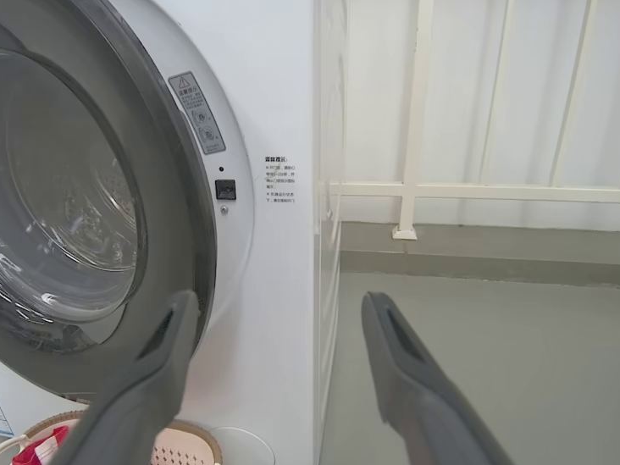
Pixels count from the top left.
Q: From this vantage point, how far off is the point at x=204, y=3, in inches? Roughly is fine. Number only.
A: 15
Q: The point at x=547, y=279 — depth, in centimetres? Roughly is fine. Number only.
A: 124
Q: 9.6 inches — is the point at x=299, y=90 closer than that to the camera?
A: No
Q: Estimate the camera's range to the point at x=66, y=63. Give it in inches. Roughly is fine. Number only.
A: 13
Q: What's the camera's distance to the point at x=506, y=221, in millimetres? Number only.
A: 1476
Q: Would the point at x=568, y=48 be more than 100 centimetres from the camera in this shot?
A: Yes
